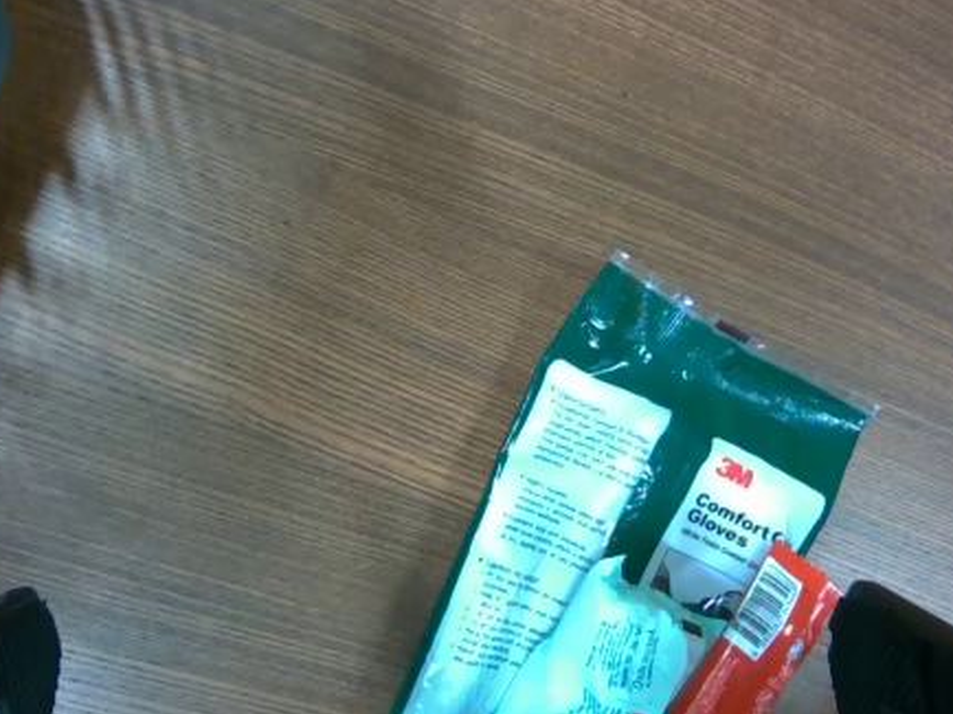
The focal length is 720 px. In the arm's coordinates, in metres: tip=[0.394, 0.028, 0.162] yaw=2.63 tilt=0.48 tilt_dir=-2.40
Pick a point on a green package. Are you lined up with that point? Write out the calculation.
Green package: at (675, 453)
Going straight down, the gripper lands at: (382, 463)
Error right in the picture ≈ 0.110 m
Error up in the picture ≈ 0.004 m
Picture right, in the arm's axes = (cos(yaw), sin(yaw)) = (cos(2.63), sin(2.63)) = (-0.872, 0.490)
Picture up, in the arm's axes = (-sin(yaw), cos(yaw)) = (-0.490, -0.872)
Move = error right · picture right + error up · picture up = 0.110 · (-0.872, 0.490) + 0.004 · (-0.490, -0.872) = (-0.098, 0.050) m
New position = tip + move = (0.394, 0.028) + (-0.098, 0.050) = (0.296, 0.078) m
Length of the move = √((-0.098)² + 0.050²) = 0.110 m
Lined up (within 0.02 m)? 0.110 ≥ 0.02, so no
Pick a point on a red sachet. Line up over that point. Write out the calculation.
Red sachet: at (719, 710)
Going straight down, the gripper lands at: (382, 463)
Error right in the picture ≈ 0.110 m
Error up in the picture ≈ -0.077 m
Picture right, in the arm's axes = (cos(yaw), sin(yaw)) = (cos(2.63), sin(2.63)) = (-0.872, 0.490)
Picture up, in the arm's axes = (-sin(yaw), cos(yaw)) = (-0.490, -0.872)
Move = error right · picture right + error up · picture up = 0.110 · (-0.872, 0.490) + (-0.077) · (-0.490, -0.872) = (-0.058, 0.121) m
New position = tip + move = (0.394, 0.028) + (-0.058, 0.121) = (0.336, 0.149) m
Length of the move = √((-0.058)² + 0.121²) = 0.134 m
Already lined up (within 0.02 m)? 0.134 ≥ 0.02, so no
